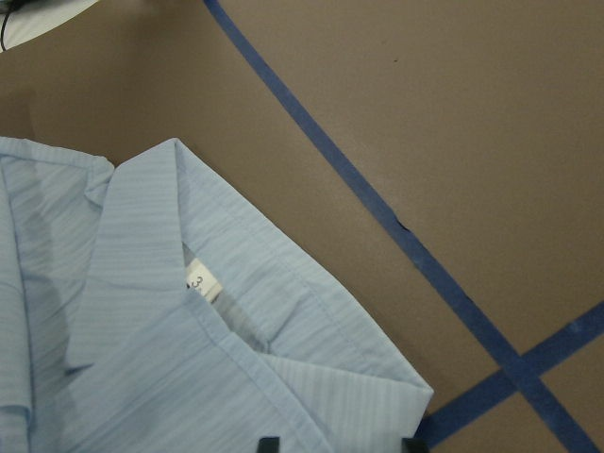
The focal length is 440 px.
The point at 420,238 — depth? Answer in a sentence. In camera coordinates, the point at 420,238 has a depth of 0.213 meters.
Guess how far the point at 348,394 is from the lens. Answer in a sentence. The image puts the point at 348,394 at a depth of 0.175 meters.
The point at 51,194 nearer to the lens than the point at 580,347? no
